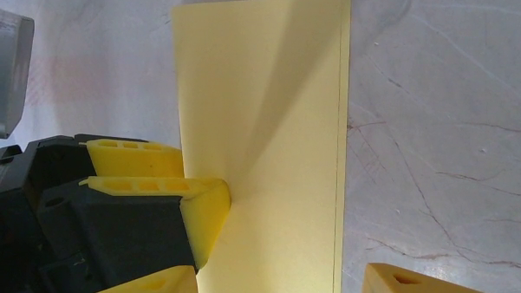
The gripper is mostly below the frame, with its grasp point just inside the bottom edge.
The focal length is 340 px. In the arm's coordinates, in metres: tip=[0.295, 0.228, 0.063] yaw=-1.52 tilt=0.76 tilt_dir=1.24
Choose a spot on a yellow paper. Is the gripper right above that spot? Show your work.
Yellow paper: at (263, 63)
Where the gripper would land: (369, 224)
Gap right in the image ~ -0.050 m
Gap up in the image ~ 0.063 m
Image right, in the arm's axes = (cos(yaw), sin(yaw)) = (cos(-1.52), sin(-1.52)) = (0.051, -0.999)
Image up, in the arm's axes = (-sin(yaw), cos(yaw)) = (0.999, 0.051)
Move = gap right * image right + gap up * image up = -0.050 * (0.051, -0.999) + 0.063 * (0.999, 0.051) = (0.060, 0.053) m
New position = tip + move = (0.295, 0.228) + (0.060, 0.053) = (0.355, 0.281) m
Distance to move = sqrt(0.060**2 + 0.053**2) = 0.080 m
Lined up (within 0.02 m)? 0.080 >= 0.02, so no
